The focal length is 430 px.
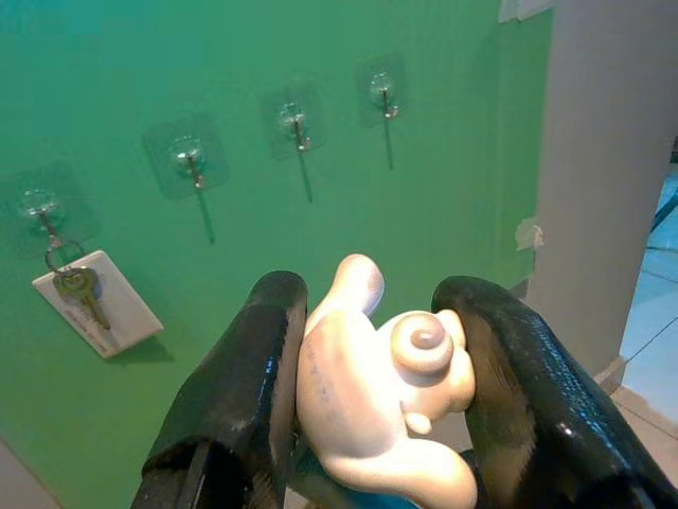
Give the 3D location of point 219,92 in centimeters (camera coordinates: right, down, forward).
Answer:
(-8.7, -11.4, 30.8)

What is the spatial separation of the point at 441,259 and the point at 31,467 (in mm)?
421

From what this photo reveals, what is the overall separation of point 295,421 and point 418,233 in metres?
0.405

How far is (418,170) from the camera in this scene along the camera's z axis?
0.436m

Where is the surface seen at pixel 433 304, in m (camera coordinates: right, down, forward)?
(0.021, 0.012, 0.101)

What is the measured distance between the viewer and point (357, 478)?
7.1 centimetres

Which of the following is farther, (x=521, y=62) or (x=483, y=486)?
(x=521, y=62)

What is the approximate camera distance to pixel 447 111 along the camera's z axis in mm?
431

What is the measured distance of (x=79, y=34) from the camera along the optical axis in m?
0.254

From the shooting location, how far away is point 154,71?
0.920ft

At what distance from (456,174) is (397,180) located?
8.2 centimetres

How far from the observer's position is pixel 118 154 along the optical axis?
0.285 metres

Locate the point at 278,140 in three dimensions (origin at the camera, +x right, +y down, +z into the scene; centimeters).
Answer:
(-5.1, -8.9, 34.4)

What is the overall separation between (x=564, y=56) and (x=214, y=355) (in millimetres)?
571

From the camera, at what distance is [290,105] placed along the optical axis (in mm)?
340

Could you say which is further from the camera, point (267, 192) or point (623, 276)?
point (623, 276)

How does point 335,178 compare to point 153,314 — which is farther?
point 335,178

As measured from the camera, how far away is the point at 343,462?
0.235 ft

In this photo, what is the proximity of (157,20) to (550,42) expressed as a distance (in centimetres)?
41.4

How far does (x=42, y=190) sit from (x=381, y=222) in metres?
0.280

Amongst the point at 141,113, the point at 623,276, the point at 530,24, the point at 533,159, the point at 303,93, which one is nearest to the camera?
the point at 141,113

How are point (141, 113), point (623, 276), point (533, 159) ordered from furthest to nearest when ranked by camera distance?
1. point (623, 276)
2. point (533, 159)
3. point (141, 113)

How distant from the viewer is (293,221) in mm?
376
